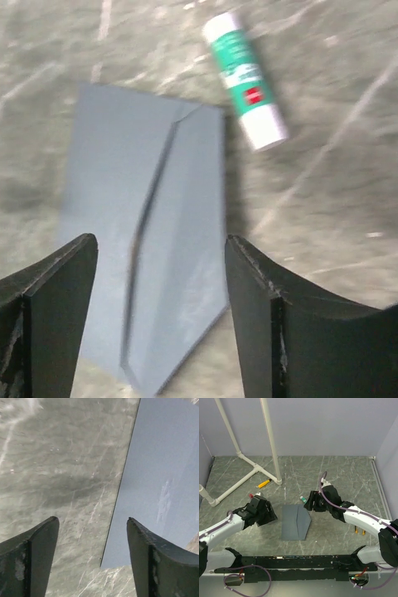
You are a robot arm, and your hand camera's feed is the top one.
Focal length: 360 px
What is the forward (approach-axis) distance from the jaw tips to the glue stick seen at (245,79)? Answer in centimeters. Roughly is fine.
around 10 centimeters
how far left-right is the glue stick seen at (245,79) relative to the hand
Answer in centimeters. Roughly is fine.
right by 5 centimeters
